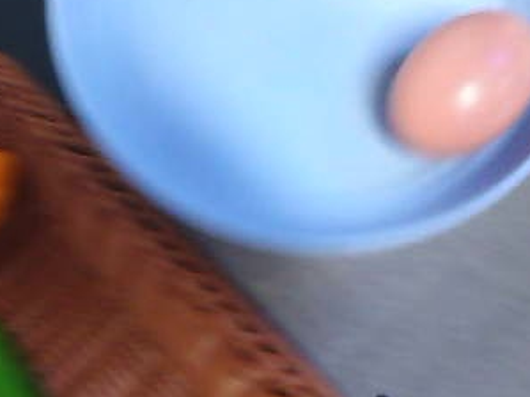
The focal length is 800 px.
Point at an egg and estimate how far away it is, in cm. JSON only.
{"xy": [463, 85], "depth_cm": 27.4}
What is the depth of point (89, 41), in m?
0.295
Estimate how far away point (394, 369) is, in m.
0.367
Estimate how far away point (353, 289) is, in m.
0.378
